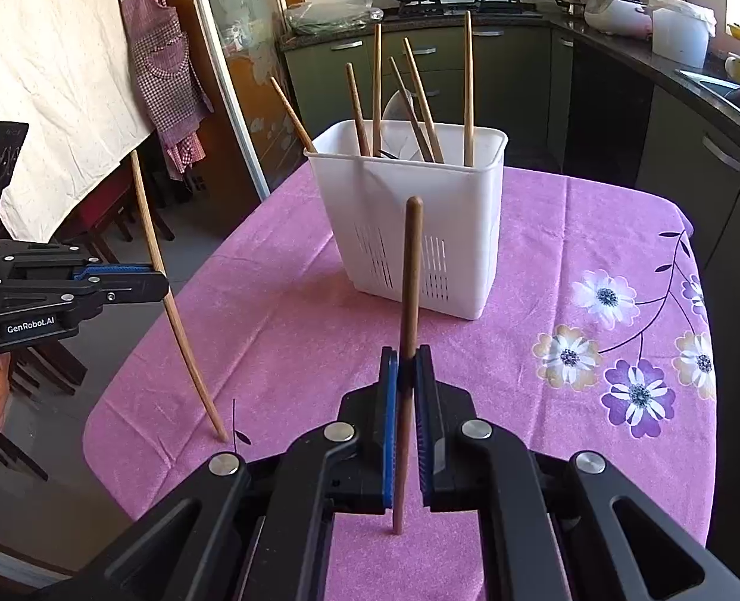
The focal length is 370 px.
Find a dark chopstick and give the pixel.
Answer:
(410,309)

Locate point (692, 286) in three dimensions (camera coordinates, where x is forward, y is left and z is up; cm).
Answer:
(27.9, -34.1, 0.7)

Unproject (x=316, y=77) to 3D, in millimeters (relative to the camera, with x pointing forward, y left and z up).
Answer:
(1531, 281, 1073)

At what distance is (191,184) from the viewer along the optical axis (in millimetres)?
2083

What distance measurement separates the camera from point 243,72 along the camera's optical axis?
1178mm

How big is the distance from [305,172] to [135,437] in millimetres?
456

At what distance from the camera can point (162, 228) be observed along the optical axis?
184.4 centimetres

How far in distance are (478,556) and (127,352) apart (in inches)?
64.90

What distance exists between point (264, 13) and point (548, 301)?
68.50 inches

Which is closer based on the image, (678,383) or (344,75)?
(678,383)

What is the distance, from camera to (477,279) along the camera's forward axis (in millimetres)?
275

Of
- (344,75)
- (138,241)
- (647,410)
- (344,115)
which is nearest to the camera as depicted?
(647,410)

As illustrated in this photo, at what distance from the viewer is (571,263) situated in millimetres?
338

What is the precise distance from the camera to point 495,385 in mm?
276

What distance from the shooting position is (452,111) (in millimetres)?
1605

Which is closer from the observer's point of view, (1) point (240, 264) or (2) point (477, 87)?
(1) point (240, 264)

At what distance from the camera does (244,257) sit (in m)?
0.45

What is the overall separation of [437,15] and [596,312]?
5.365ft
